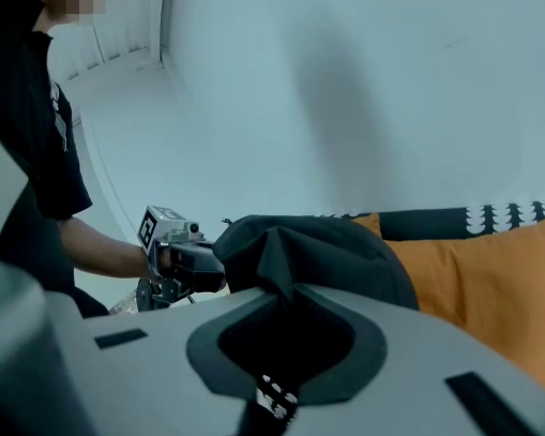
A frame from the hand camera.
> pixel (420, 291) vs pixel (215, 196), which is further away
pixel (215, 196)
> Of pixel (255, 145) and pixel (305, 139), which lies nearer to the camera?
pixel (305, 139)
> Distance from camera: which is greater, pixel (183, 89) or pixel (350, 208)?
pixel (183, 89)
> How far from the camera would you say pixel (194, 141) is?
140.0 centimetres
